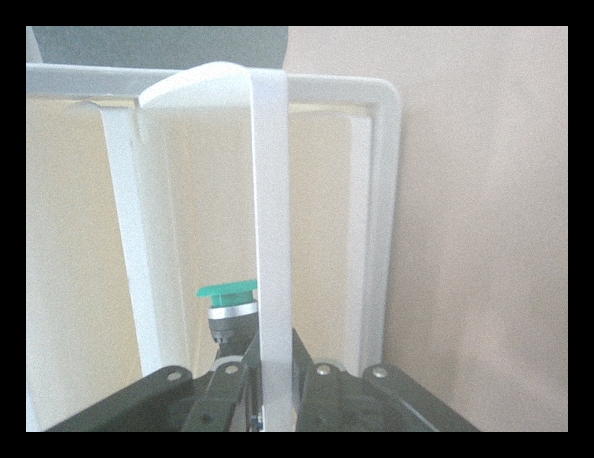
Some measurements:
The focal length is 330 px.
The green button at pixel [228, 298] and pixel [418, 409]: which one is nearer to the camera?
Pixel [418, 409].
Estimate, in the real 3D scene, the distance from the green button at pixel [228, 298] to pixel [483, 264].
5.0 in.
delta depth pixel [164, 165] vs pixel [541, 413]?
3.8 in.
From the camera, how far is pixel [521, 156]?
4.8 in.
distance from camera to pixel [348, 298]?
8.9 in.
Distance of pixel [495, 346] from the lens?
5.4 in.
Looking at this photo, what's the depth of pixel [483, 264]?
5.6 in.
